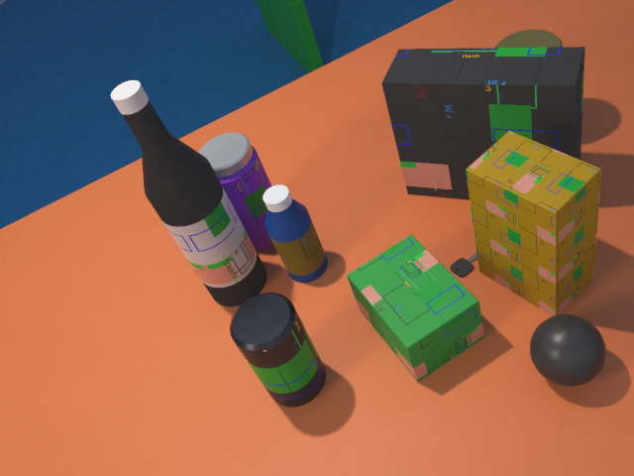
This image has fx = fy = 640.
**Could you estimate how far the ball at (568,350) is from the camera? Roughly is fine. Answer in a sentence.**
The estimated depth of the ball at (568,350) from the camera is 57 cm.

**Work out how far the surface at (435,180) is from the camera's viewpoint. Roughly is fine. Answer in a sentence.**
From the lens, the surface at (435,180) is about 80 cm away.

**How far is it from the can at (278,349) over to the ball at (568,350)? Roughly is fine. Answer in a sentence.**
The distance of the can at (278,349) from the ball at (568,350) is about 26 cm.

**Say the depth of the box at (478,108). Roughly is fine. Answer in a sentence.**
By my estimate, the box at (478,108) is 69 cm from the camera.

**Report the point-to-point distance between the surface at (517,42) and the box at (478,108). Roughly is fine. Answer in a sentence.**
The distance from the surface at (517,42) to the box at (478,108) is 14 cm.

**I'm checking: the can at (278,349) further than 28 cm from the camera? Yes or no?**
Yes.

